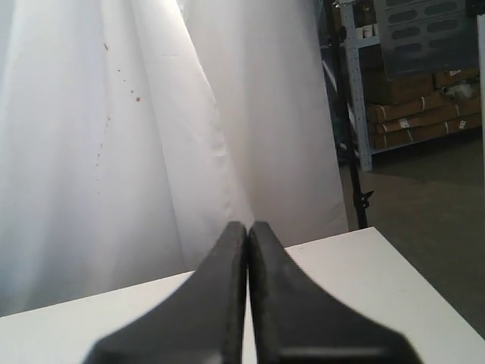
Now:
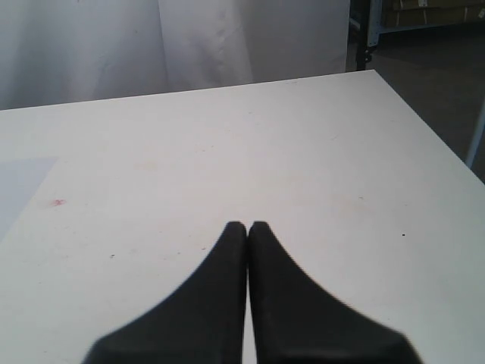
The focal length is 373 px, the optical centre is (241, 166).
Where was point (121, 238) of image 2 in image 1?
out of view
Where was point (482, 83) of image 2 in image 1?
[482, 190]
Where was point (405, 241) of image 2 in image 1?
out of view
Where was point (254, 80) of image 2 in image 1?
hidden
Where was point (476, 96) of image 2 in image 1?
[480, 204]
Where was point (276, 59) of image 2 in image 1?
[280, 216]
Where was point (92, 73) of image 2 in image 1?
[111, 255]
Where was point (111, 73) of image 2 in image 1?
[128, 252]
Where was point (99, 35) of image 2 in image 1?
[117, 221]
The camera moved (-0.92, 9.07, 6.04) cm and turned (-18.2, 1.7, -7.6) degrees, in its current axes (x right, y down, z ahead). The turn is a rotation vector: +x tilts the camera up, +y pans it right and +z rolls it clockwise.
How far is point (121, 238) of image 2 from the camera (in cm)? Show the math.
Match in image 1: out of view, so can't triangulate
Depth ≈ 38.3 cm
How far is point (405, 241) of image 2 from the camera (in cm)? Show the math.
Match in image 1: out of view, so can't triangulate
Depth ≈ 35.0 cm
